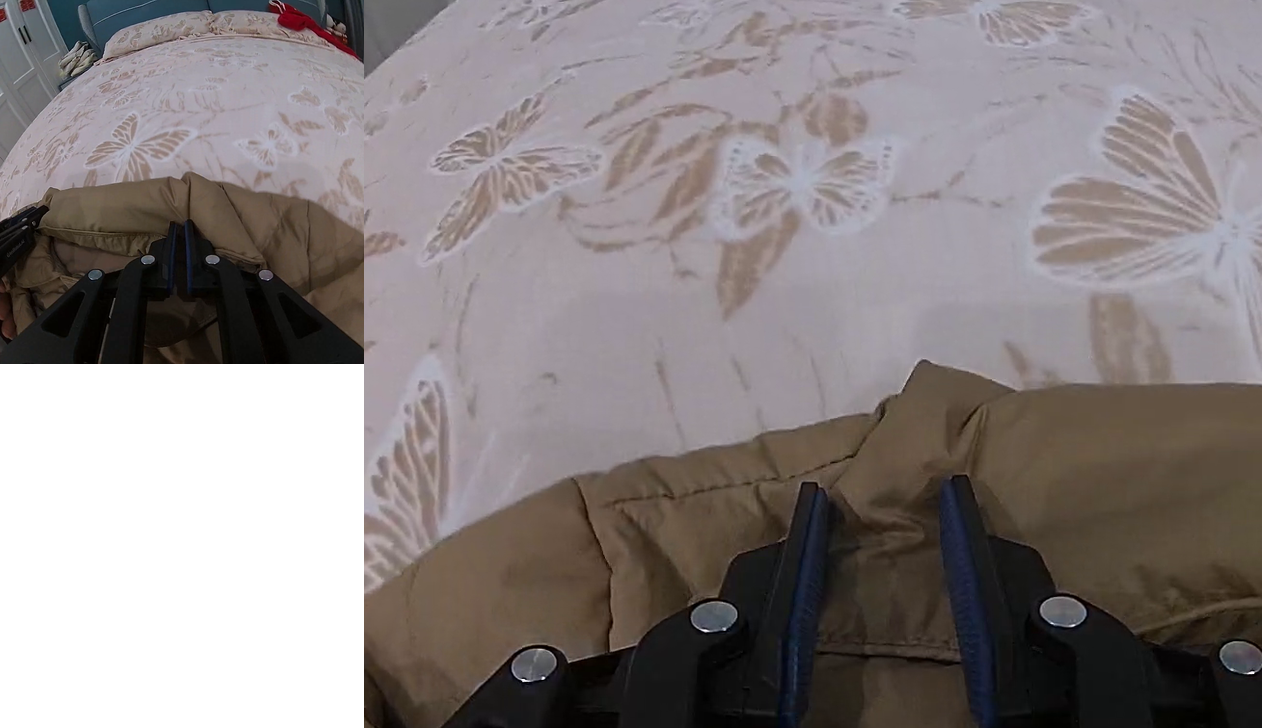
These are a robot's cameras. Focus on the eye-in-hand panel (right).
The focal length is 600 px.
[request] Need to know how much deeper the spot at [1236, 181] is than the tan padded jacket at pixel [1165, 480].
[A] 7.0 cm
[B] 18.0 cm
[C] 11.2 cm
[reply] [A]
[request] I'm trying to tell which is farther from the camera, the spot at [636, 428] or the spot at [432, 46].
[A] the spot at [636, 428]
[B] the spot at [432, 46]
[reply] [B]
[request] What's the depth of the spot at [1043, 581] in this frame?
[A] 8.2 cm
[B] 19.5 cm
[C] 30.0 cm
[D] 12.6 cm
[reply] [A]
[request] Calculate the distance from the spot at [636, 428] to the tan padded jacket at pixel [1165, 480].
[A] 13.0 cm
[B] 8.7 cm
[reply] [A]
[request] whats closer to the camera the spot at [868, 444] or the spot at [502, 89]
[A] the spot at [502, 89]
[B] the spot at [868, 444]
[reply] [B]
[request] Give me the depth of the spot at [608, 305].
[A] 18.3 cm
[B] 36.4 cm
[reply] [A]
